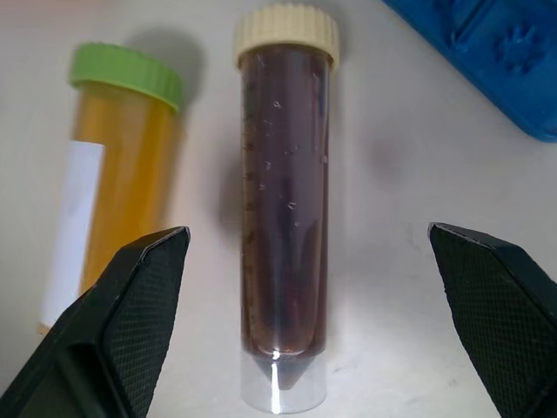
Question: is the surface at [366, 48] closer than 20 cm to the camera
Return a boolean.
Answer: True

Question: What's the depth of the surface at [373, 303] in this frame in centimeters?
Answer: 12.7 cm

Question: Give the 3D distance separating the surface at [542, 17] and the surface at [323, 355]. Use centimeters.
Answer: 14.4 cm

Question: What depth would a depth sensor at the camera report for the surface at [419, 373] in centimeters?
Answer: 12.5 cm

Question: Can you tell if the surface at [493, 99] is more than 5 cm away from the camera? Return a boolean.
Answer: True

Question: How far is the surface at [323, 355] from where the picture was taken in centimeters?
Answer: 12.8 cm

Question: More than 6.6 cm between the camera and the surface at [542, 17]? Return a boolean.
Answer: True

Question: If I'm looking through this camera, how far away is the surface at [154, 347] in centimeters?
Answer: 7.4 cm

